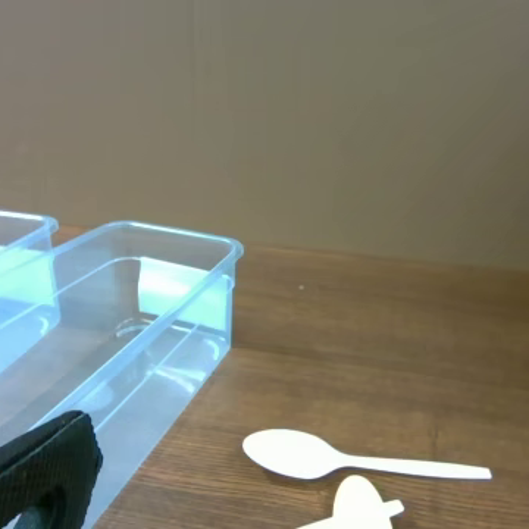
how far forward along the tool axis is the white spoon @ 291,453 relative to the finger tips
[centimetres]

around 15.9 cm

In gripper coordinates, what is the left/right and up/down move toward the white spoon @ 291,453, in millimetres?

25 mm to the left, 171 mm down

